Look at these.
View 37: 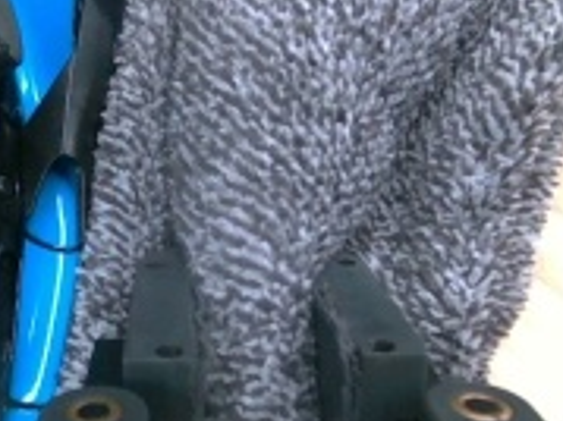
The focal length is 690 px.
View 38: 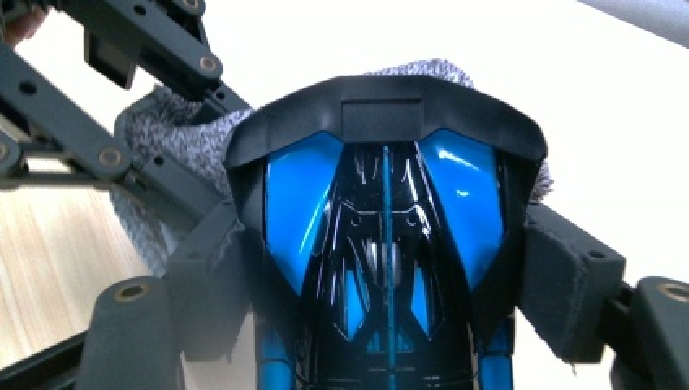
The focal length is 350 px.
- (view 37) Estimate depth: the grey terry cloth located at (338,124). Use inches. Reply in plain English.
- About 3.5 inches.
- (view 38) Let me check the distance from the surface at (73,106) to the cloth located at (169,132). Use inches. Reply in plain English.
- Looks like 1.2 inches.
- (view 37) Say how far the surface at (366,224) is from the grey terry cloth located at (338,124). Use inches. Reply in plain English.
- Close to 0.5 inches.
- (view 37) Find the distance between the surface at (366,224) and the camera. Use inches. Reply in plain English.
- 3.6 inches, roughly.
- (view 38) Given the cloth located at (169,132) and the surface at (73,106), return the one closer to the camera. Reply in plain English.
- The surface at (73,106) is closer.
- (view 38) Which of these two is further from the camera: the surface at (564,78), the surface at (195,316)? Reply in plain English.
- The surface at (564,78) is more distant.
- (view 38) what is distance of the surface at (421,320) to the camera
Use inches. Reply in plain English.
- Close to 2.9 inches.
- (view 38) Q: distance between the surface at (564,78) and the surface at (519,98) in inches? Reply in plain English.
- Approximately 1.9 inches.
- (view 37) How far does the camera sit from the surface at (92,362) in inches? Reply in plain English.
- It's 3.2 inches away.
